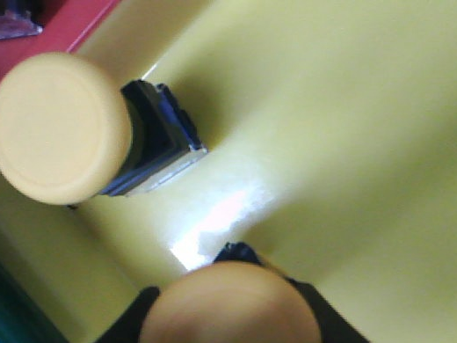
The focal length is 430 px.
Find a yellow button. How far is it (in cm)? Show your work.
Position in the image: (59, 123)
Opposite edges: (25, 194), (91, 63)
Apparent span = √((91 - 25)² + (194 - 63)²) = 147 px
Physical span ≈ 3.8 cm
Depth = focal length · physical span / apparent span = 430 · 3.8 / 147 = 11.1 cm
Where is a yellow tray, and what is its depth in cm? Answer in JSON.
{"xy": [352, 119], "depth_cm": 17.0}
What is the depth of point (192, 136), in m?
0.163
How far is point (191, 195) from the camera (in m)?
0.185
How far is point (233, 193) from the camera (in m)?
0.182
